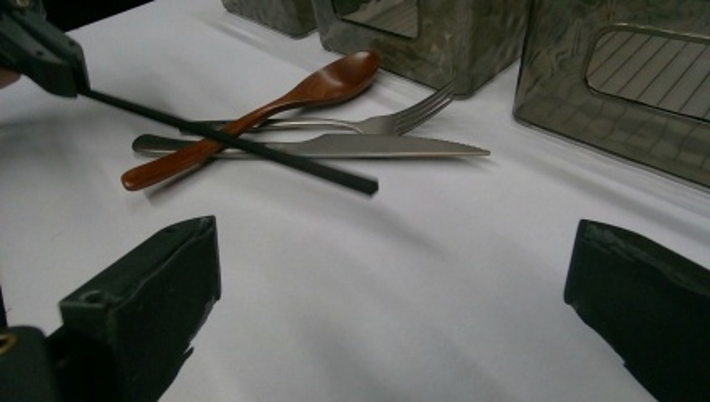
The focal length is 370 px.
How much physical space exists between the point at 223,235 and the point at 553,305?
151 millimetres

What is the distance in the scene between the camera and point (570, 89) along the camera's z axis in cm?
17.5

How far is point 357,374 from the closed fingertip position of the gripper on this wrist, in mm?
59

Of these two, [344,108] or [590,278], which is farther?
[344,108]

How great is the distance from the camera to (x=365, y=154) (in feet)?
0.67

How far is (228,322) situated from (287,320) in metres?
0.03

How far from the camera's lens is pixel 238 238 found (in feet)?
0.60

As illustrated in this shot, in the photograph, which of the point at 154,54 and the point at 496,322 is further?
the point at 154,54

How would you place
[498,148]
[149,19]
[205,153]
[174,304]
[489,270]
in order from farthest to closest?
[149,19], [205,153], [498,148], [489,270], [174,304]

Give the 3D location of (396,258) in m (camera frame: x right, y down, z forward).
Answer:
(0.018, 0.025, 0.160)

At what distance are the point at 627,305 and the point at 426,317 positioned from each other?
3.08 inches

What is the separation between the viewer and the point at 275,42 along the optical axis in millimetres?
336

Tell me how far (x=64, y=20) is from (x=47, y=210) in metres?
0.40

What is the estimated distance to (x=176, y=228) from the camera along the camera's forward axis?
75mm

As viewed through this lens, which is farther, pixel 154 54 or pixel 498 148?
pixel 154 54

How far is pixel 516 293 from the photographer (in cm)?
14.0

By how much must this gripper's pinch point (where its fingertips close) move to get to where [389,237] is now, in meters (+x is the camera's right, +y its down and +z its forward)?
(0.007, 0.010, 0.056)

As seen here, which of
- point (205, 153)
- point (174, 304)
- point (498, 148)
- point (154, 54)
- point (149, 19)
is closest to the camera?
point (174, 304)

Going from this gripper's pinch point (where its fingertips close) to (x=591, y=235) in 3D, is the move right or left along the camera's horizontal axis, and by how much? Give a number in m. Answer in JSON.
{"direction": "right", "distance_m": 0.040}

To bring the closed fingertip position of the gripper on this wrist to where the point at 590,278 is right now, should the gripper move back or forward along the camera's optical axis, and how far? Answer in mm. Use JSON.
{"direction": "back", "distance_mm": 36}

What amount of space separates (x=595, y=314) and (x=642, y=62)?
0.22 meters

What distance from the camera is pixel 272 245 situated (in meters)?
0.18

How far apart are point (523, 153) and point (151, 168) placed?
8.04 inches

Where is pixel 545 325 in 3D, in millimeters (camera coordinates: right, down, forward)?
(69, 45, 130)

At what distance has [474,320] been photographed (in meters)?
0.14

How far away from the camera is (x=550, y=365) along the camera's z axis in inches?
4.77

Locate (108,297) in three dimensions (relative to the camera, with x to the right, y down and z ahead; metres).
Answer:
(-0.036, 0.014, 0.052)
